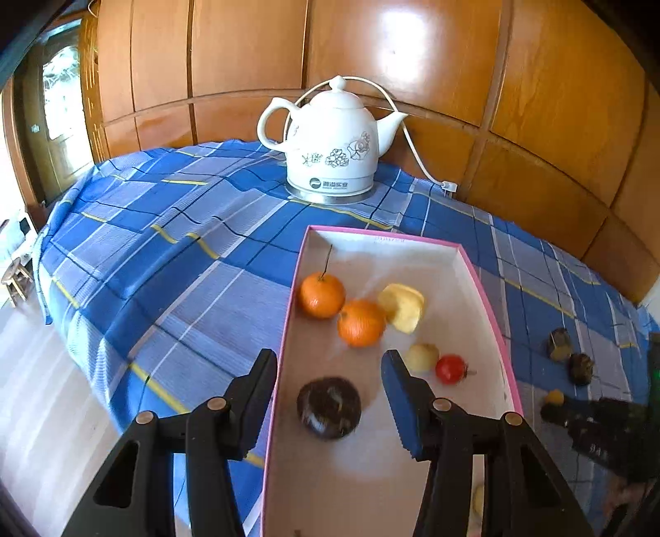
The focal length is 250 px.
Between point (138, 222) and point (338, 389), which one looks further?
point (138, 222)

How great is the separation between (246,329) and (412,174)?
47.0 centimetres

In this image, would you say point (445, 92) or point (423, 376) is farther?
point (445, 92)

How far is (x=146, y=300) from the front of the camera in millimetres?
205

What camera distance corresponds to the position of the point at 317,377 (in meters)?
0.189

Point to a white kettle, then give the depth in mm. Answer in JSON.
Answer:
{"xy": [332, 145], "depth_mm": 314}

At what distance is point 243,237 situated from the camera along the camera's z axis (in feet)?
1.008

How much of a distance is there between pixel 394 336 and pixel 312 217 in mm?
204

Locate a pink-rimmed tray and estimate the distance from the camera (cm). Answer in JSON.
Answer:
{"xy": [462, 310], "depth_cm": 24.6}

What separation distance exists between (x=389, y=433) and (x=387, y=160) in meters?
0.515

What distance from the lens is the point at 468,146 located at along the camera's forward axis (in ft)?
1.293

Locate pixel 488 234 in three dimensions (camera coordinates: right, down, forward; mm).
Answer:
(284, -95, 378)

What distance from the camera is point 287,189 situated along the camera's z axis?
0.402m

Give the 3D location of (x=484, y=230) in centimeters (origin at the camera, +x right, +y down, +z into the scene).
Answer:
(28.0, -10.3, 38.3)

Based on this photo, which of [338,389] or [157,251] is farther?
[157,251]

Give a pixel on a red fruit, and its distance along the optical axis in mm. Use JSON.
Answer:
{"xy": [451, 369], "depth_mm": 176}

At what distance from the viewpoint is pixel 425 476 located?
5.39 inches

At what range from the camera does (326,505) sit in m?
0.122

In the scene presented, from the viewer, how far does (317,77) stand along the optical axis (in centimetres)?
40.6

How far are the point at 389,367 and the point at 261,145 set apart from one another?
25.12 inches

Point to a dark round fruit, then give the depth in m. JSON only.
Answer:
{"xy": [329, 407], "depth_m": 0.150}

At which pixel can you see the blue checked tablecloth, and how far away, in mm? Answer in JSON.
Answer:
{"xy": [165, 231], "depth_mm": 294}

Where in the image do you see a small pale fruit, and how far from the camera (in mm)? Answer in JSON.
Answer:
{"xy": [422, 357], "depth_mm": 182}
